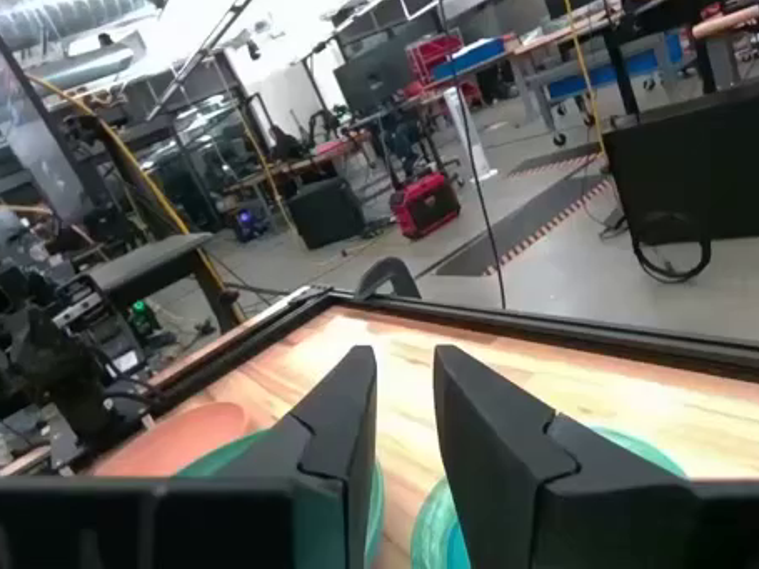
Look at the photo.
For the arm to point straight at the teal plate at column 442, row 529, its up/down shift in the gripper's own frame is 0.209 meters down.
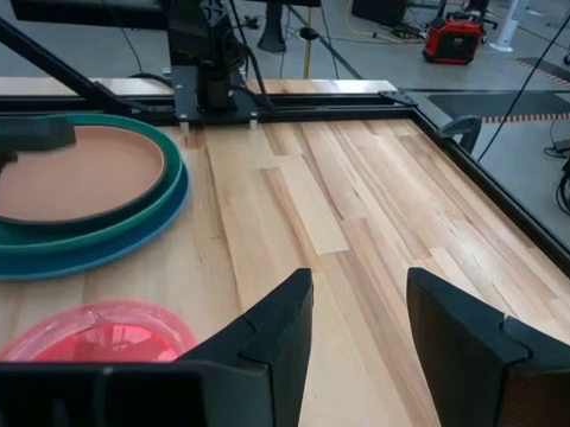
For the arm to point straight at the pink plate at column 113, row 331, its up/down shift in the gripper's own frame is 0.153 meters down.
